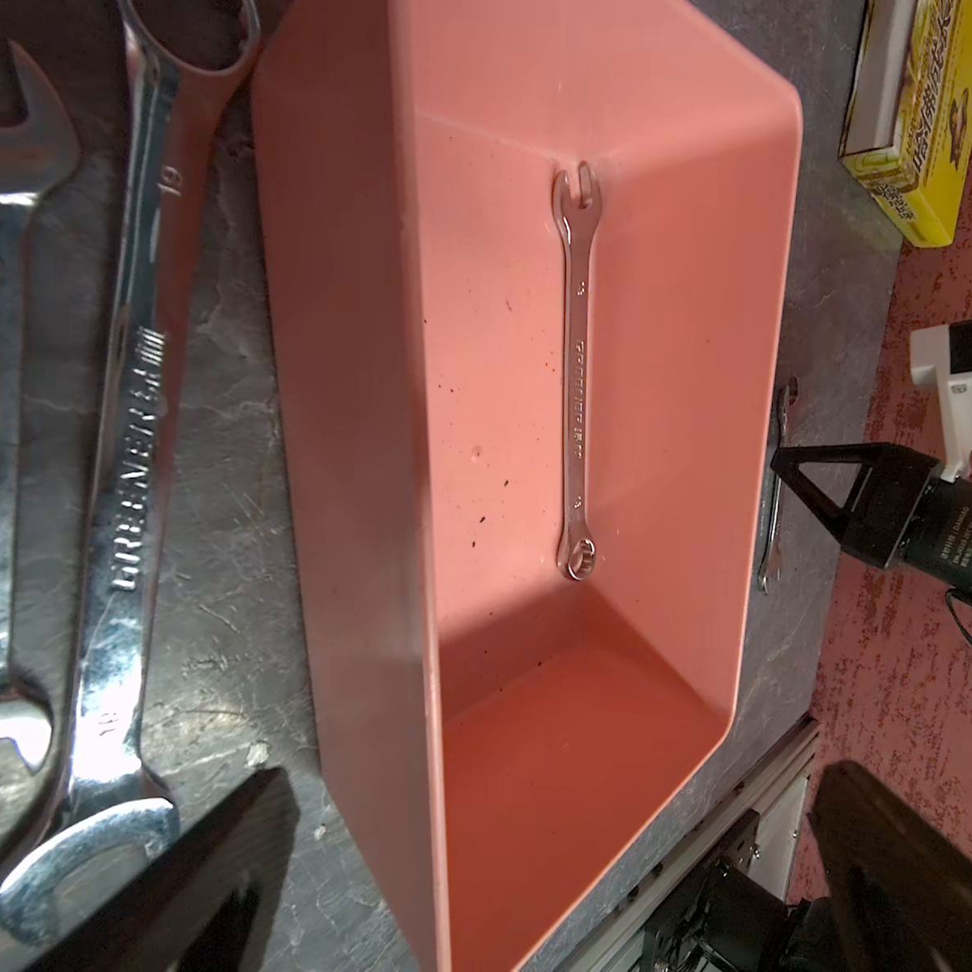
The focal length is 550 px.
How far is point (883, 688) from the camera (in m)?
0.686
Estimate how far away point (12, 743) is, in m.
0.129
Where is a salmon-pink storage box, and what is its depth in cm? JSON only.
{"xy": [526, 703], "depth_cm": 25.1}
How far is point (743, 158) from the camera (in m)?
0.198
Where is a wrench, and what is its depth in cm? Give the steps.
Position in the image: (104, 804)
Endpoints: (86, 860), (198, 68)
Apparent size = sqrt((198 - 86)**2 + (860 - 68)**2) = 800 px
True size ~ 18.8 cm
Distance = focal length * true size / apparent size = 550 * 18.8 / 800 = 12.9 cm
